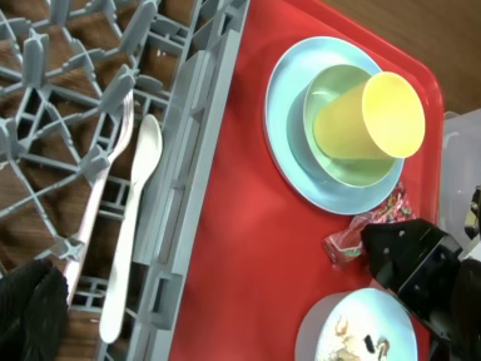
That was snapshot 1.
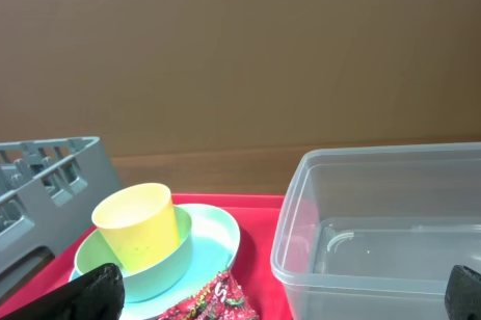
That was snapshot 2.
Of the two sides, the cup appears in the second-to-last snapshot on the right.
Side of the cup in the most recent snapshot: left.
